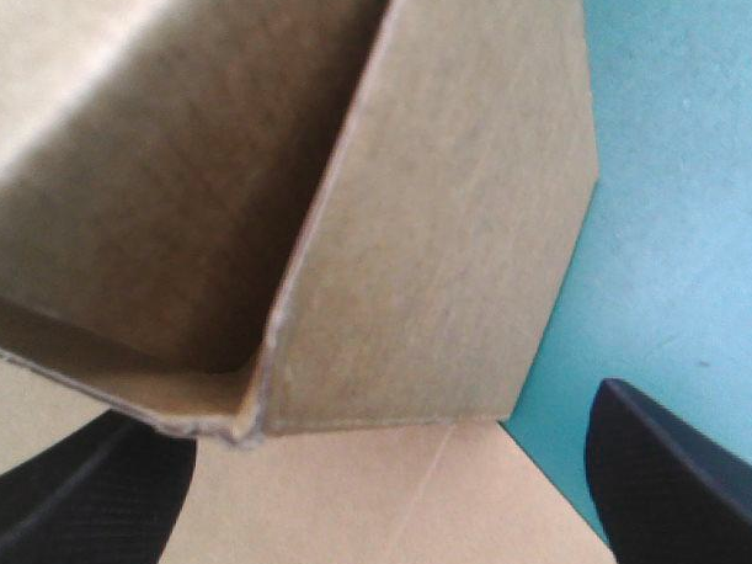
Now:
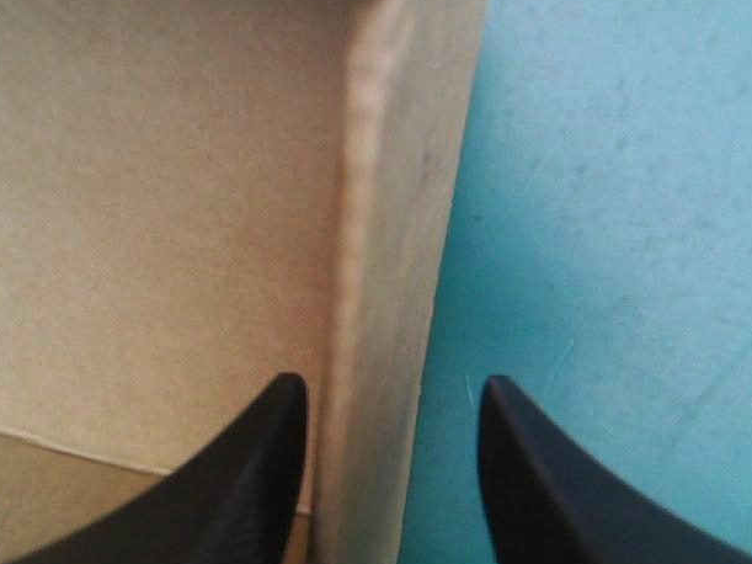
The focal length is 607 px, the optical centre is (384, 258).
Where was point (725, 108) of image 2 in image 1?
out of view
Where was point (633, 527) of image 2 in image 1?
on the gripper
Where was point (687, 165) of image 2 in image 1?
out of view
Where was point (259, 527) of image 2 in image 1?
on the gripper
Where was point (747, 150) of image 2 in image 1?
out of view
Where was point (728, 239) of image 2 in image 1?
out of view
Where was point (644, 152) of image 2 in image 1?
out of view
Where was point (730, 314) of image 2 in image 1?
out of view
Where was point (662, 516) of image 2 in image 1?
on the gripper
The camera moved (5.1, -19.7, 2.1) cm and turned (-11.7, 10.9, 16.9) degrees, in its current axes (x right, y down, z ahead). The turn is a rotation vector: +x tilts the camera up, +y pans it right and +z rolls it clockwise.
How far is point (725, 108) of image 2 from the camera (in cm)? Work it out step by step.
In image 1: out of view, so can't triangulate
Depth ≈ 18.0 cm
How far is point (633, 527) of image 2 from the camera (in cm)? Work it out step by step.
In image 1: it moves with the camera, so can't triangulate
Depth ≈ 7.1 cm
